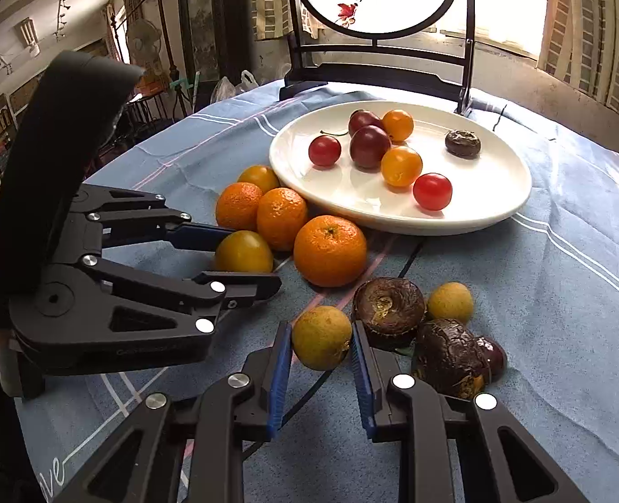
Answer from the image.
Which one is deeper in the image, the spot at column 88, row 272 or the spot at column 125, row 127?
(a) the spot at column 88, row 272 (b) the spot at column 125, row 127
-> b
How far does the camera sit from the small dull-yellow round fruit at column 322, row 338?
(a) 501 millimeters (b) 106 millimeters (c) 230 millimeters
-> b
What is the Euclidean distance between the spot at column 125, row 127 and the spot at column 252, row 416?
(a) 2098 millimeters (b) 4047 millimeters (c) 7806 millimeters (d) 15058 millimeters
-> b
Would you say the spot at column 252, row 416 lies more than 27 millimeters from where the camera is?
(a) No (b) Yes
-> b
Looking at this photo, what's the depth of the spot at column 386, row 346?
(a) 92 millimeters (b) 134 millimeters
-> b
